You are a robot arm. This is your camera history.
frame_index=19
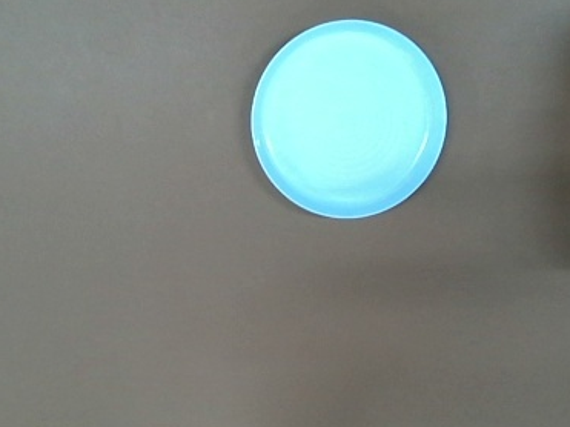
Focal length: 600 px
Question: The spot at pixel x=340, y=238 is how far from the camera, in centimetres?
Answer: 61.1

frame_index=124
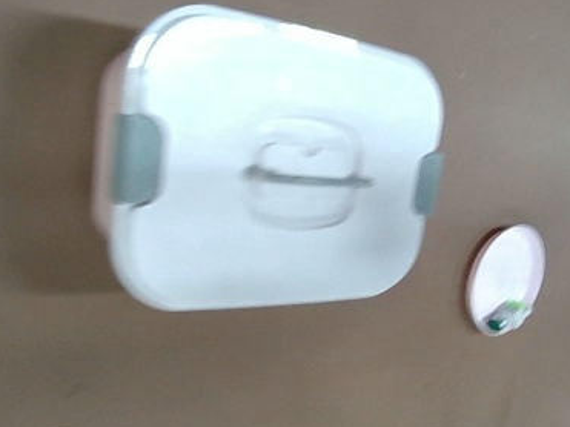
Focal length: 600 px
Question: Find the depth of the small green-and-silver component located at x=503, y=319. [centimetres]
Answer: 98.7

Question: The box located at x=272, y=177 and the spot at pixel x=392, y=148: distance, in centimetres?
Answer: 13.7

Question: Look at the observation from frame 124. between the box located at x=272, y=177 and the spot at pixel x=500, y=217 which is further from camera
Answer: spot at pixel x=500, y=217

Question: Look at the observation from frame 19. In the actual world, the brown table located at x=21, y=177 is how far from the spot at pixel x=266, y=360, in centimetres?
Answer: 31.5

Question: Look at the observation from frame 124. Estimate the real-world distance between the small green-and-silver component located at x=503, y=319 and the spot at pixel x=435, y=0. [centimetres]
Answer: 52.4

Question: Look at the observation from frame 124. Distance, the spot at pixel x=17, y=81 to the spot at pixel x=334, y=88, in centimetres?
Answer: 27.6

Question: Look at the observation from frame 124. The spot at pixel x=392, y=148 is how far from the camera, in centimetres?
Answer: 57.5

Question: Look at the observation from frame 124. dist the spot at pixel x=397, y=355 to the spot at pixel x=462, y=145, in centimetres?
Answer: 32.2

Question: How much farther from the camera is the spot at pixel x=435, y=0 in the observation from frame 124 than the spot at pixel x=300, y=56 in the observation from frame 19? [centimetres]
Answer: 20.5

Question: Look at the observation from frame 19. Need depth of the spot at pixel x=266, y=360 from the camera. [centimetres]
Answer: 63.4

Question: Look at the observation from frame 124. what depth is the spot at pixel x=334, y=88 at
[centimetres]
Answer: 52.4

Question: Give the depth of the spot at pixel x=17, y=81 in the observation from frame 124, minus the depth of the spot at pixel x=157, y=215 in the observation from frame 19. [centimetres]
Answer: -8.3

